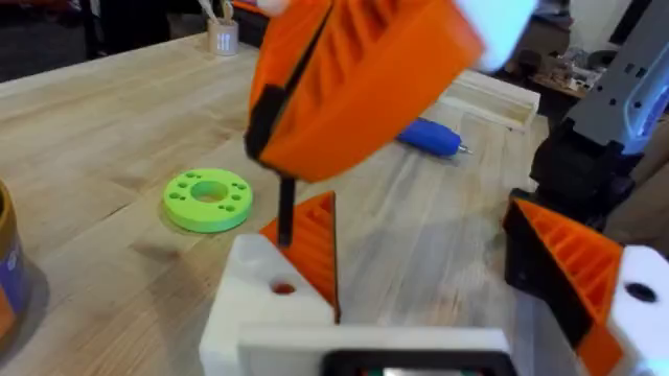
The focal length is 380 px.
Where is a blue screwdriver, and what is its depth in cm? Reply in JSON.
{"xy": [425, 135], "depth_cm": 59.1}
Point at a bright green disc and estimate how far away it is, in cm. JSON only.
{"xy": [207, 194], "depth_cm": 42.6}
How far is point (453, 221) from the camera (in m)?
0.482
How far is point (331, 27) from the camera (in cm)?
10.5
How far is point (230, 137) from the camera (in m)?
0.541
